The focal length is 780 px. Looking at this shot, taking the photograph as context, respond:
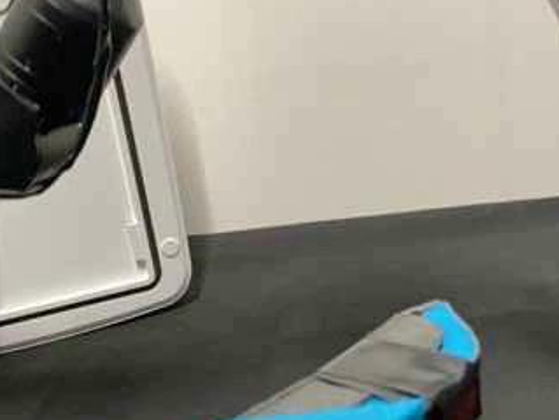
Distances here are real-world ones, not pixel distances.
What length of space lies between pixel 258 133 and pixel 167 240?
0.199 metres

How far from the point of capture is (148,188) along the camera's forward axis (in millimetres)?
664

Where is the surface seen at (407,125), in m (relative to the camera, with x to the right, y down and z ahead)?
(0.134, -0.089, 0.815)

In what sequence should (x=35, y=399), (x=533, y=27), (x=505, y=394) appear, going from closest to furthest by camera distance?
1. (x=505, y=394)
2. (x=35, y=399)
3. (x=533, y=27)

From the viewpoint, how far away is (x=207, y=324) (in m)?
0.634

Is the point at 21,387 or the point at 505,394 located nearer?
the point at 505,394

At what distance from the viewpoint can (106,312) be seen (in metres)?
0.664

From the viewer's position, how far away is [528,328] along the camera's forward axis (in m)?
0.539

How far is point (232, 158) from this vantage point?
2.737 feet

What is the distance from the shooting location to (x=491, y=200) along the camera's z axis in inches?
32.74

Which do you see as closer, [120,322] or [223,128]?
[120,322]

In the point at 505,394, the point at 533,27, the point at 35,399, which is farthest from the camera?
the point at 533,27

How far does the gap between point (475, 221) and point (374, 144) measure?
0.134m

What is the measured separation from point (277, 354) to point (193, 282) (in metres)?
0.196

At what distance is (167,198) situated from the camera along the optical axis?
2.198ft

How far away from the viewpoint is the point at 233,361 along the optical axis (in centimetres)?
56.4

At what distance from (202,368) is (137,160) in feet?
0.634

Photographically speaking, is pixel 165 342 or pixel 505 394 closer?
pixel 505 394

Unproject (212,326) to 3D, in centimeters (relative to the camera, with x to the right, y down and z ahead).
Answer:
(-5.3, 9.4, 62.8)

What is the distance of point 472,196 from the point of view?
32.75 inches

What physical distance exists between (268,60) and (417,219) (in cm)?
22.5

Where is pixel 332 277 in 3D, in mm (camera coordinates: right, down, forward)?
(47, 60, 691)
